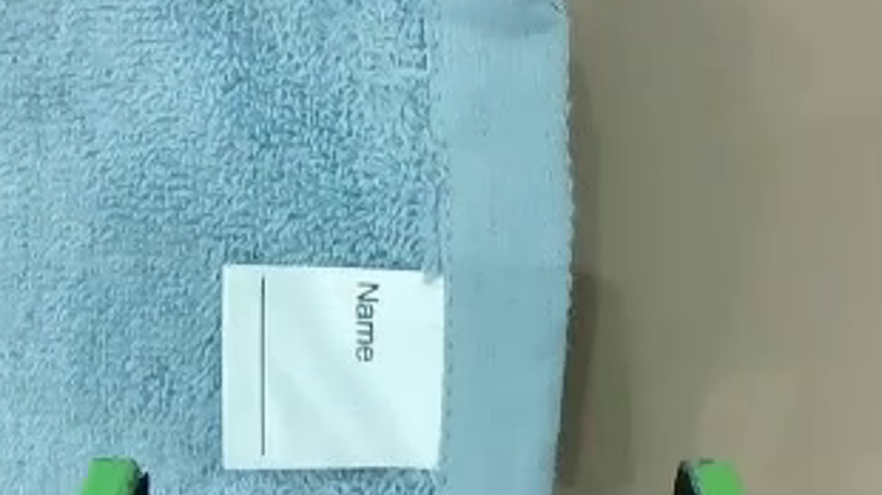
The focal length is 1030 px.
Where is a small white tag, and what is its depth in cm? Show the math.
Position in the image: (331, 351)
Opposite edges: (223, 366), (442, 366)
Size in pixels = 442 - 223 = 219 px
True size ≈ 3.4 cm
Depth = focal length × true size / size in pixels = 1030 × 3.4 / 219 = 16.0 cm
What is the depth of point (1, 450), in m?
0.170
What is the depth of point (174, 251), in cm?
15.9
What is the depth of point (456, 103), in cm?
14.4
